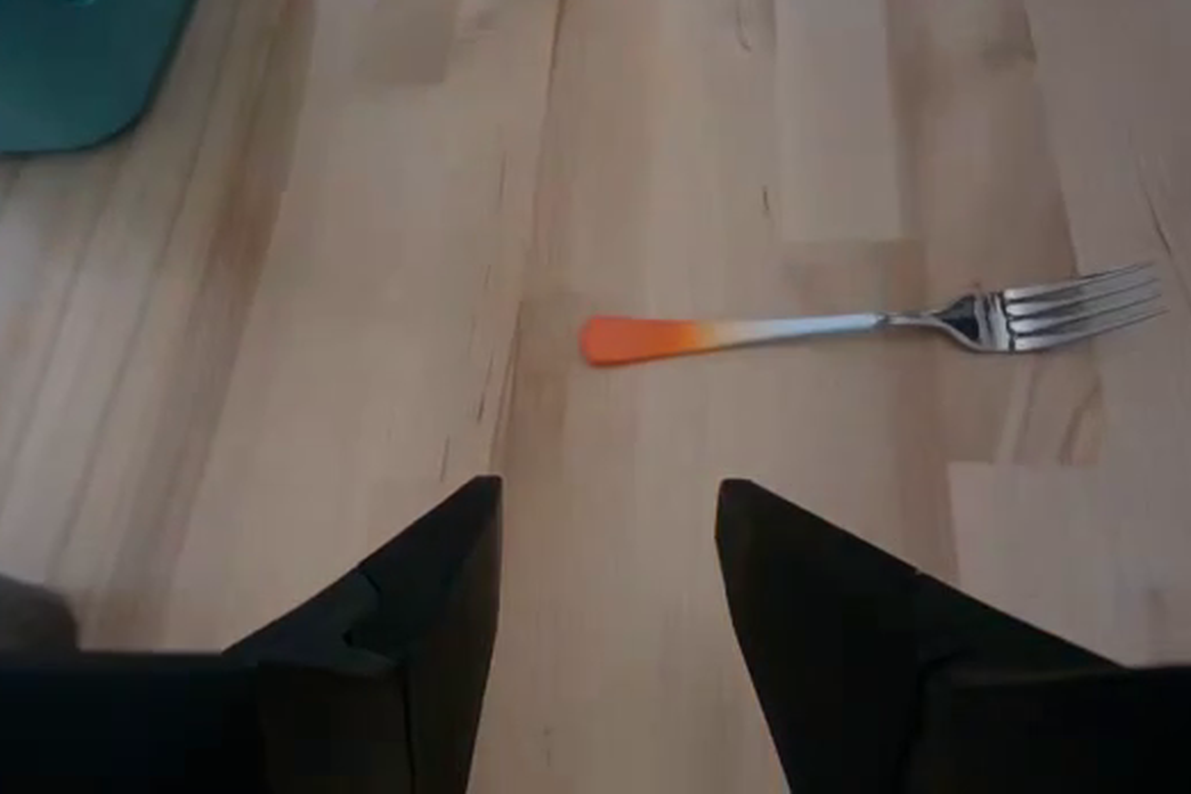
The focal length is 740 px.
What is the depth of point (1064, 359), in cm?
22.7
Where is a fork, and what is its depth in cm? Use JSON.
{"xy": [1023, 318], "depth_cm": 23.2}
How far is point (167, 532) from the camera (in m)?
0.26
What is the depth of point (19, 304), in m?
0.32
